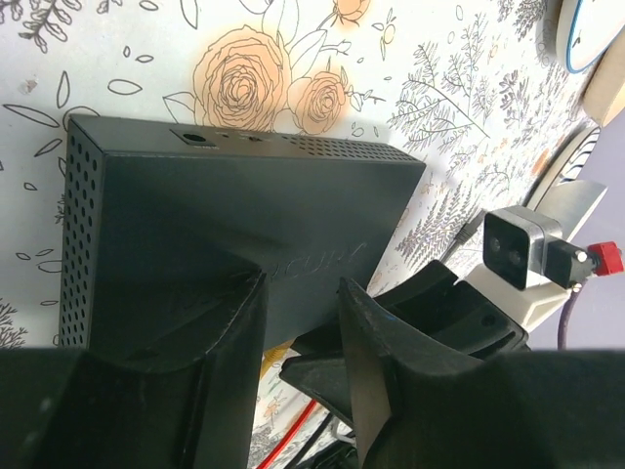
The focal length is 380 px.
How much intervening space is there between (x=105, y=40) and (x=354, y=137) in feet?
0.39

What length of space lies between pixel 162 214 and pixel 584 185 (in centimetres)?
65.3

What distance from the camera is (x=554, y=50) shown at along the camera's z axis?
313mm

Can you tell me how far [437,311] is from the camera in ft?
0.81

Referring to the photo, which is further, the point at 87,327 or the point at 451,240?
the point at 451,240

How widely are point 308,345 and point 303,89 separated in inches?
5.91

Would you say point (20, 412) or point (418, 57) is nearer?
point (20, 412)

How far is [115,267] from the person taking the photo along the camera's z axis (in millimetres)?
100

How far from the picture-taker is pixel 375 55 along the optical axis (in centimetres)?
16.4

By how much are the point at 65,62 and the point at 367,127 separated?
0.436 ft

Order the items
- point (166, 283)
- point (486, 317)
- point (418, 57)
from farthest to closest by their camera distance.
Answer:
1. point (486, 317)
2. point (418, 57)
3. point (166, 283)

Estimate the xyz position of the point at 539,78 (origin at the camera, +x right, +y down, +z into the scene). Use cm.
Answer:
(20.2, -13.7, 32.6)

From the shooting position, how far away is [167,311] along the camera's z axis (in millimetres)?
122

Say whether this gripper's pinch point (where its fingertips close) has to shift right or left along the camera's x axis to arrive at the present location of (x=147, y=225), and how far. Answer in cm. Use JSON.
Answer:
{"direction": "left", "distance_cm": 4.0}

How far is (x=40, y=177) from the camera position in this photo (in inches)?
3.90

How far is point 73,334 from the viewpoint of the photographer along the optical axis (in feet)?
0.38

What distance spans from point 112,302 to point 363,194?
0.11 meters

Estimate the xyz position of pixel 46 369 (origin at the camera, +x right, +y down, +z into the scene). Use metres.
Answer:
(-0.022, 0.011, 0.032)

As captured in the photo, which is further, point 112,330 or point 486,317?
point 486,317

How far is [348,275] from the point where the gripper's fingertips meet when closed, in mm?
61

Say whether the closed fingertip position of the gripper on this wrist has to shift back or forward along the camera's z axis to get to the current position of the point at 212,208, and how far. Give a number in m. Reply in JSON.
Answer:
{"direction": "back", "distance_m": 0.037}

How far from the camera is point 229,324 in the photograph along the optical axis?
0.307 ft

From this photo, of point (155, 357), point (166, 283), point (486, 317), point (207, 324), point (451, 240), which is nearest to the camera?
point (155, 357)

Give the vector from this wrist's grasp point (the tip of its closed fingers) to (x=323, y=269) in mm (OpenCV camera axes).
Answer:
(10, -3, 33)

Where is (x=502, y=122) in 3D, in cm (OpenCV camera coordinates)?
(16.6, -9.7, 32.0)

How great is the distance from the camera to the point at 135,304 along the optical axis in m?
0.11

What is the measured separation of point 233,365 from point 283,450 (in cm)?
36.1
